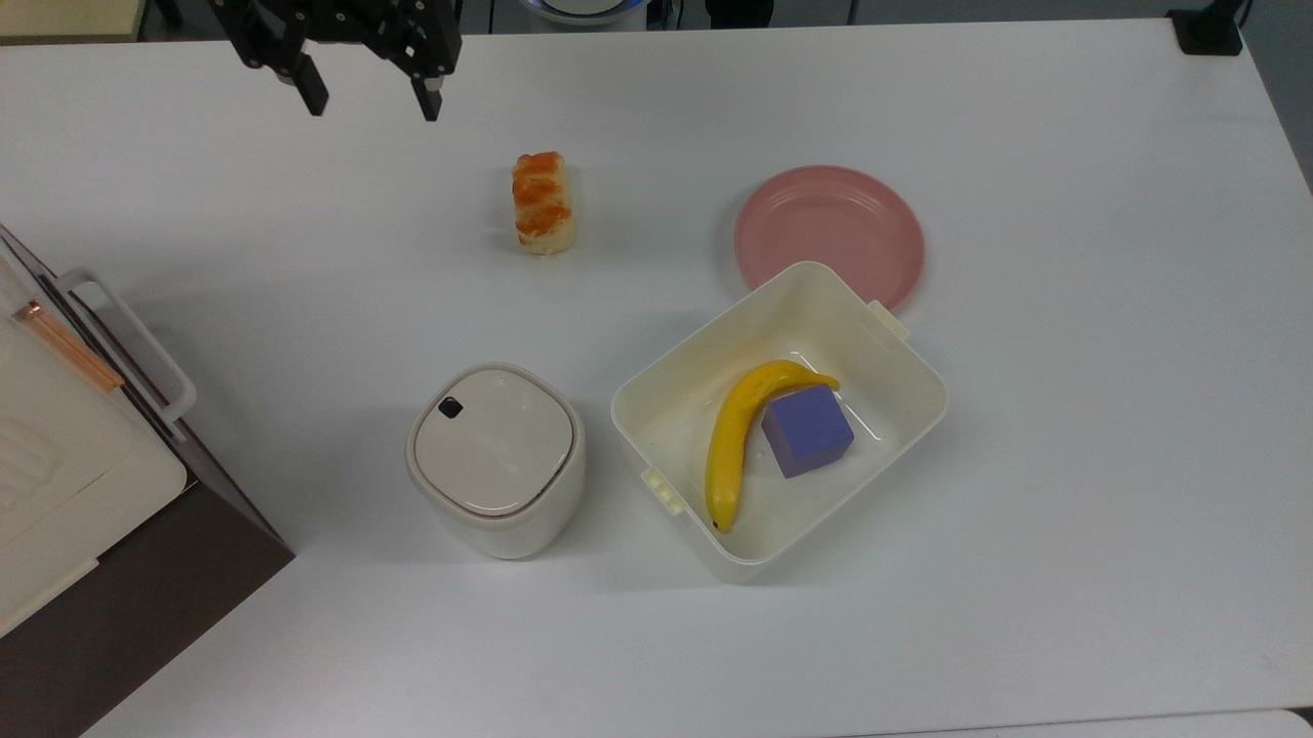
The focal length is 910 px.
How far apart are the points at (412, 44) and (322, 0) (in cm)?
6.3
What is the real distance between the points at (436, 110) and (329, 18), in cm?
9.4
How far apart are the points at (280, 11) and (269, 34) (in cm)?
5.0
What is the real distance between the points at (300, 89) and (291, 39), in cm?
5.2
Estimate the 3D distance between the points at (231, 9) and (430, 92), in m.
0.124
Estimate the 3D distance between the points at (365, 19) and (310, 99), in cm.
9.4
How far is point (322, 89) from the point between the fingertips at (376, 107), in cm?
3.9
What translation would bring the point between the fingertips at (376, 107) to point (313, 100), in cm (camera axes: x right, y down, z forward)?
-3.9, -0.1, -1.2
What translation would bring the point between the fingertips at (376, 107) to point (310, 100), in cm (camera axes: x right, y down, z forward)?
-4.0, 0.0, -1.5
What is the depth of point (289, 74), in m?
0.593
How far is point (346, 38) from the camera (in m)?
0.562
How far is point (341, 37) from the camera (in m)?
0.562
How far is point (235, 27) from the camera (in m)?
0.562
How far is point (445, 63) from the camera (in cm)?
57.0
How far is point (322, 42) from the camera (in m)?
0.567
